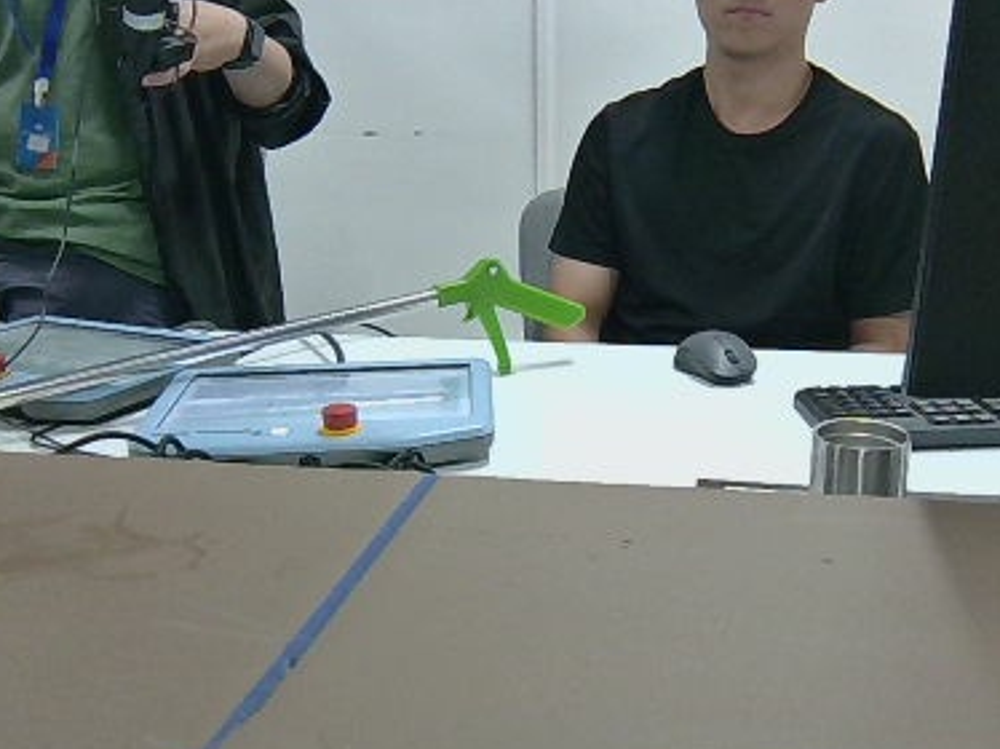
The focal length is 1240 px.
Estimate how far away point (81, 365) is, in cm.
118.4
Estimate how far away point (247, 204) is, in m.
1.80
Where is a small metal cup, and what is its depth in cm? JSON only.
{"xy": [862, 456], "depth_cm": 71.2}
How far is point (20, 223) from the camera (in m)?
1.65
